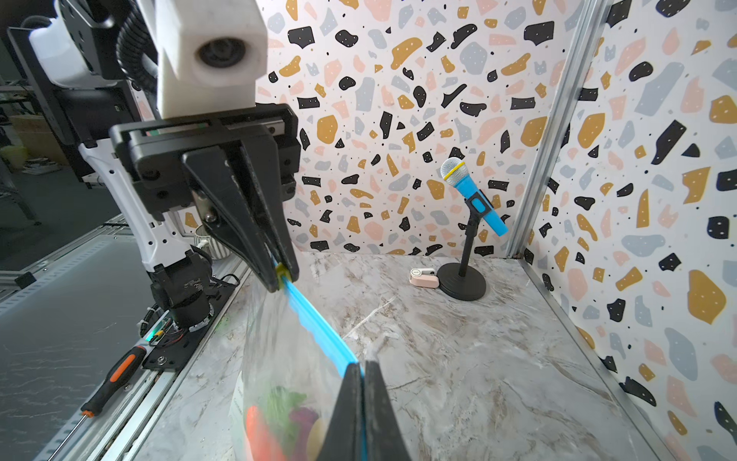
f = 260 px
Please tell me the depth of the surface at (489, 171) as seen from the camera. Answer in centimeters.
67 cm
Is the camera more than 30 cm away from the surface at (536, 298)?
yes
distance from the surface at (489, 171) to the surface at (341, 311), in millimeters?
498 mm
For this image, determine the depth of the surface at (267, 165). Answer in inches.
6 in
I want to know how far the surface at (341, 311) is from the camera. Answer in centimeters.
55 cm
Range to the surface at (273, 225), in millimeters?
149 mm
